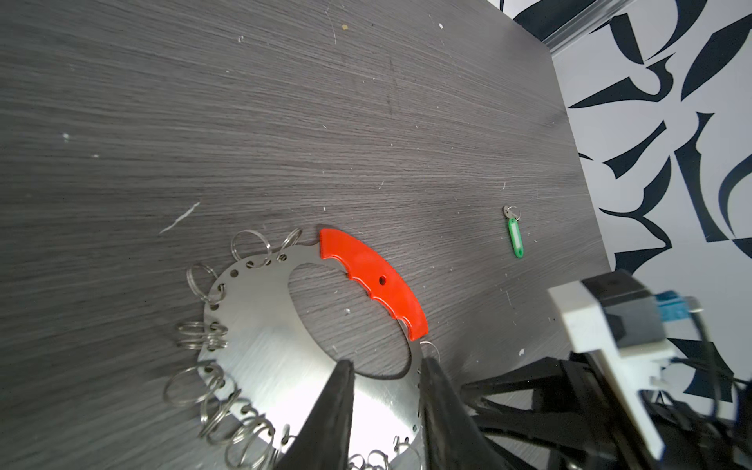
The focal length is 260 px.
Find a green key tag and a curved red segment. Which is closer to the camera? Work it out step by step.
Green key tag: at (515, 237), depth ≈ 33.3 cm
Curved red segment: at (369, 270), depth ≈ 20.1 cm
Comparison: 20.1 < 33.3
Closer: curved red segment
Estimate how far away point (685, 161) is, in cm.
48.5
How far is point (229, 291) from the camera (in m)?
0.148
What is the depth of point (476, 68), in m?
0.375
